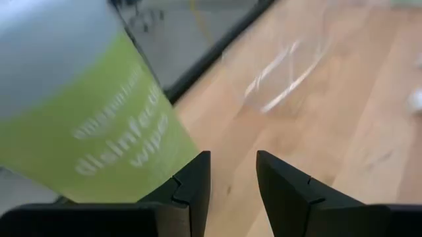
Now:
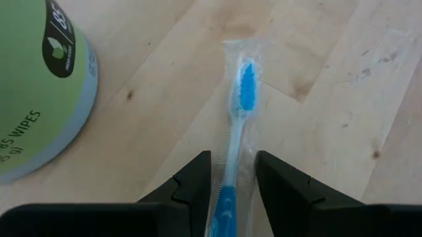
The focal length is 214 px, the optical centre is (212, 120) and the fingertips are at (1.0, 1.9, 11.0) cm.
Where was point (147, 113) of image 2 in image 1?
[239, 200]
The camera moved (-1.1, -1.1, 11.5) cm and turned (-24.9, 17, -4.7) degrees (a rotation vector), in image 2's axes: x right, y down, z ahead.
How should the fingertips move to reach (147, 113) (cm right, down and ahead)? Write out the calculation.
Same point in image 1: (239, 200)
Lens distortion: small, but the parallax is too slight for a reliable depth
Depth by eye ≈ 11.7 cm
Right of the camera = (x − centre x) × depth / focal length = (147 − 212) × 11.7 / 214 = -3.6 cm
Down from the camera = (y − centre y) × depth / focal length = (113 − 120) × 11.7 / 214 = -0.4 cm
Offset = (right, down, depth) − fingertips = (-3.6, -0.4, 11.7) − (1.0, 1.9, 11.0) = (-4.6, -2.3, 0.7) cm
Is that point where the fingertips would close? no
